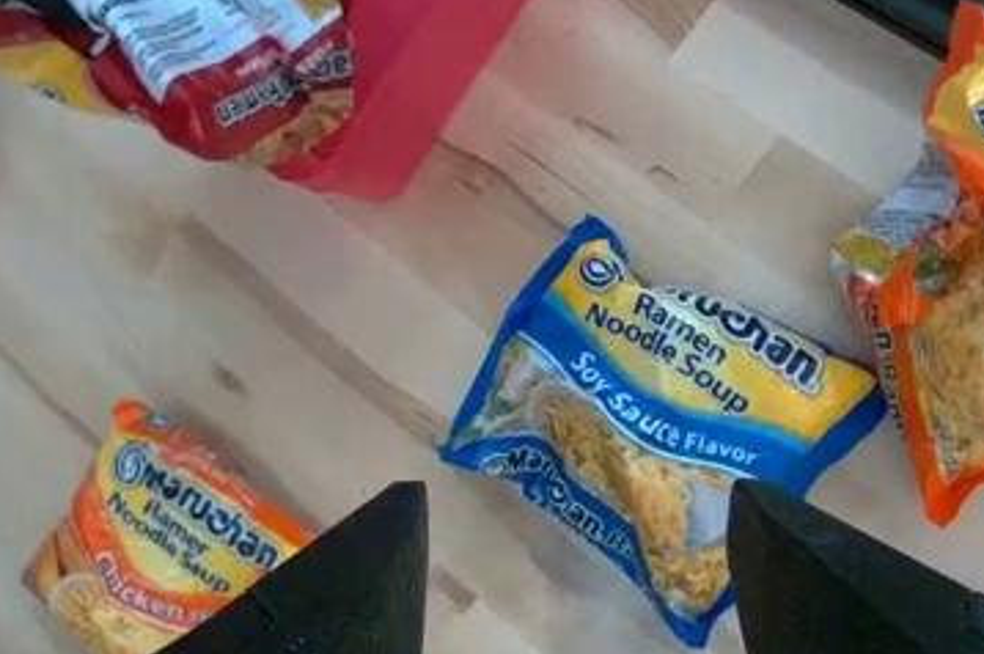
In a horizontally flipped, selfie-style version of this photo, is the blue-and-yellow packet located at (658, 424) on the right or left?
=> left
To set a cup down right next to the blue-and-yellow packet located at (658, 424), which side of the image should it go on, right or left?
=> right
